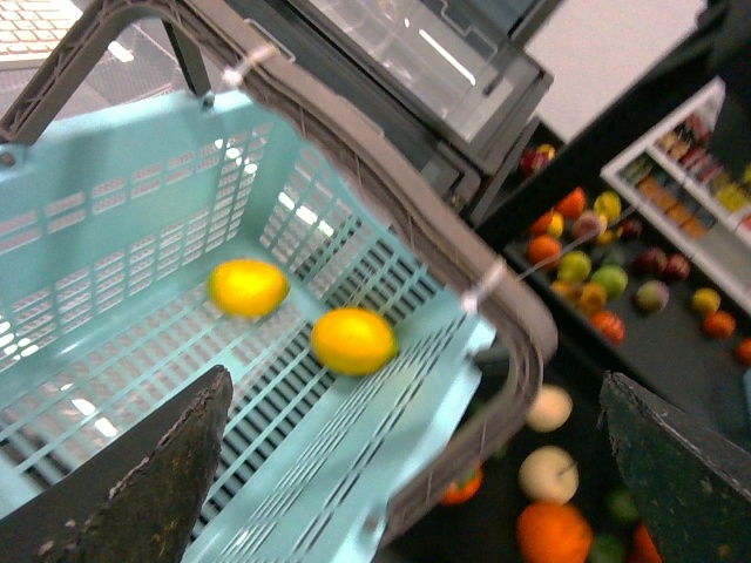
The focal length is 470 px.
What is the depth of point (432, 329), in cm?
44.9
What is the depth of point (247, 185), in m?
0.460
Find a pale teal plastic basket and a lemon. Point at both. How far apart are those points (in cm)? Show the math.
Pale teal plastic basket: at (136, 196), depth ≈ 33.9 cm
Lemon: at (353, 340), depth ≈ 45.9 cm
Difference across the image ≈ 19.3 cm
Depth difference = 45.9 − 33.9 = 12.0 cm
Straight-line distance = √(difference across the image² + depth difference²) = √(19.3² + 12.0²) = 22.7 cm
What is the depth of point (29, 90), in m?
0.234
